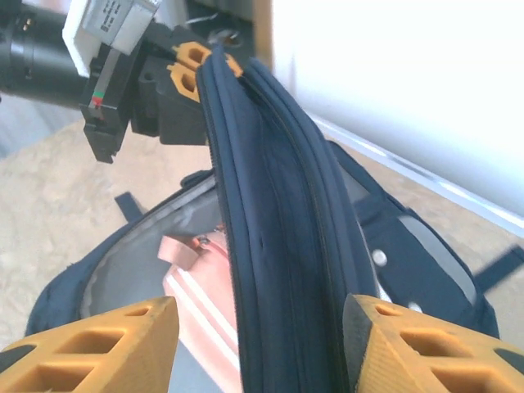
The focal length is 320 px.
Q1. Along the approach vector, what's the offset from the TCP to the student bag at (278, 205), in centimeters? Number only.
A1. 5.3

